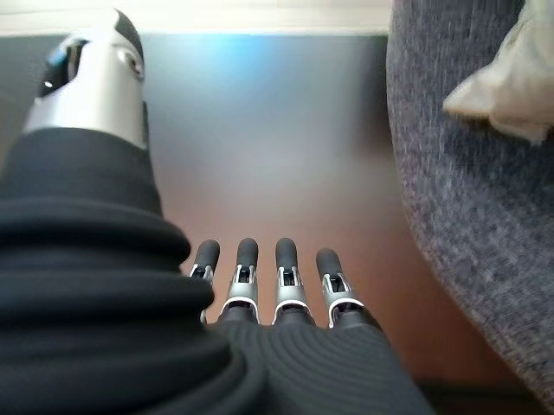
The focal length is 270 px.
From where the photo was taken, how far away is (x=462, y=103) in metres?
0.25

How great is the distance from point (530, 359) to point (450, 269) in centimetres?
7.7

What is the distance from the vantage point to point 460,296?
233 mm

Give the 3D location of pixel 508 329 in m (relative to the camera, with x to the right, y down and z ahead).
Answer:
(0.180, 0.098, 0.195)

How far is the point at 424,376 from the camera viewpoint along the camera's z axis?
1.892 feet

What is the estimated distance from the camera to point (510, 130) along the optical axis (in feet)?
0.79

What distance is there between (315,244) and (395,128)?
27.5 cm

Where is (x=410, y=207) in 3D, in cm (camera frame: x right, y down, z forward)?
(16.8, 1.7, 29.6)

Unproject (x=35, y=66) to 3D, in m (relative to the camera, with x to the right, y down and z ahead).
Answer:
(-0.429, -0.245, 0.544)

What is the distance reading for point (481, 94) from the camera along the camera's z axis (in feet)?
0.77

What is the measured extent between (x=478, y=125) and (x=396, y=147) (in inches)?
3.07

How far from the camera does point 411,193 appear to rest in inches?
11.55

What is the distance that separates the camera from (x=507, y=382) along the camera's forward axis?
0.57 meters

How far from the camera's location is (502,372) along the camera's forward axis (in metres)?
0.56

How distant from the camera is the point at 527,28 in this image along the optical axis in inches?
7.70

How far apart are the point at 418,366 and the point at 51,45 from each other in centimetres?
97.4
